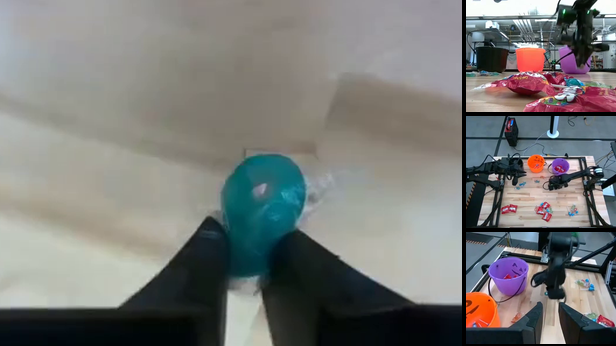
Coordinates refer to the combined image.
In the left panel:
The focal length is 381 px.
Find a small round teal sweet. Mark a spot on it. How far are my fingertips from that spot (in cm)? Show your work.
Where the fingertips would meet: pixel (250, 231), depth ≈ 10.9 cm
Small round teal sweet: pixel (259, 212), depth ≈ 9.1 cm
Ahead = object depth - fingertip depth = 9.1 - 10.9 = -1.8 cm
Right of the fingertips ≈ 0.0 cm
Down from the fingertips ≈ -0.8 cm
Total distance = √(ahead² + right² + down²) = √((-1.8)² + 0.0² + (-0.8)²) = 2.0 cm
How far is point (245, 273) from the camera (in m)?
0.09
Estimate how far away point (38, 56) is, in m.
0.13
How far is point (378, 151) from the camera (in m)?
0.13
